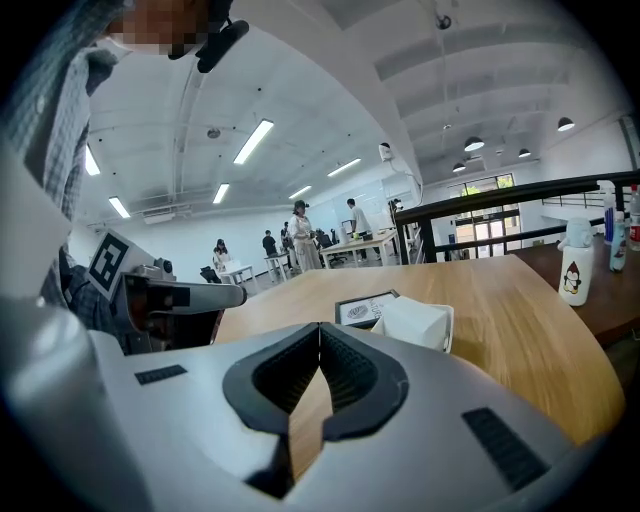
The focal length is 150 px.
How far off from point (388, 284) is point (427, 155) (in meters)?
6.526

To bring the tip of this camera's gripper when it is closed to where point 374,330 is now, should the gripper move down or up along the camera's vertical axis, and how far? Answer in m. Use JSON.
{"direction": "down", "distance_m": 0.082}

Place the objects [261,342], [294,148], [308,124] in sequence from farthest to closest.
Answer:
[294,148]
[308,124]
[261,342]

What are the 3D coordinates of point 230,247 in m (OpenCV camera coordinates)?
(-3.284, -0.216, 4.987)

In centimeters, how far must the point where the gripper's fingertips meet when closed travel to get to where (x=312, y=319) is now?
37.4

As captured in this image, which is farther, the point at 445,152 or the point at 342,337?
the point at 445,152

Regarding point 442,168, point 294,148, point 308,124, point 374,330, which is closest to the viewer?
point 374,330

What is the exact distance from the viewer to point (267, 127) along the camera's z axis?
6.119 feet

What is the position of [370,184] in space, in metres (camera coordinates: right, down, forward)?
(1.781, -2.507, 5.076)

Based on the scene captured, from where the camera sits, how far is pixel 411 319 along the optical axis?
197 millimetres

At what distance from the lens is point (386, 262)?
169.8 cm

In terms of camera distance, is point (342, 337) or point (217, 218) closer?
point (342, 337)

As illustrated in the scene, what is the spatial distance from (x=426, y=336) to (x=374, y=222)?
548.7 cm

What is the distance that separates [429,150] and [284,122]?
486.0 cm

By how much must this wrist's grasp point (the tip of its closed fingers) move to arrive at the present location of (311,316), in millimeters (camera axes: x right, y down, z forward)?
(-25, 151, 360)

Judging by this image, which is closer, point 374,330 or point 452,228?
point 374,330

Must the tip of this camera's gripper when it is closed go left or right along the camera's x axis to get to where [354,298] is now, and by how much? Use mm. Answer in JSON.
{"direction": "right", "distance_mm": 123}

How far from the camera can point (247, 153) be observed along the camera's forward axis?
2.352 m

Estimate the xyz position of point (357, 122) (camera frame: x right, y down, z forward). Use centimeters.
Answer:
(92.6, -336.8, 311.7)

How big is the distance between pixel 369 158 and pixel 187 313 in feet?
19.940

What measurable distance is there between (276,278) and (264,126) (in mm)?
3934

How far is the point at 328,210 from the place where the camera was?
236.48 inches

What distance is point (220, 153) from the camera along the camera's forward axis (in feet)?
9.697

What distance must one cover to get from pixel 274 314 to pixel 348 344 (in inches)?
20.82

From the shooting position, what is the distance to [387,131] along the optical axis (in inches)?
67.96

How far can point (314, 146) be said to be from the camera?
155.02 inches

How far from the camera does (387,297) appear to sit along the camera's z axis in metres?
0.440
